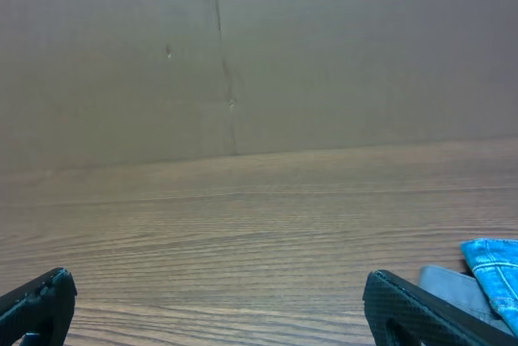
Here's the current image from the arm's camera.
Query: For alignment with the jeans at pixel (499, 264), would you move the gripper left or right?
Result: right
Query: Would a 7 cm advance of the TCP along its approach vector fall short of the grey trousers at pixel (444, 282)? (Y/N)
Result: Y
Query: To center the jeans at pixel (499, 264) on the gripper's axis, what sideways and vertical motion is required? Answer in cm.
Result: 24.6 cm right / 11.6 cm down
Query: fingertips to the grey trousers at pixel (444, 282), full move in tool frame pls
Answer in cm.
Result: 20.0 cm right / 13.2 cm down / 13.9 cm forward
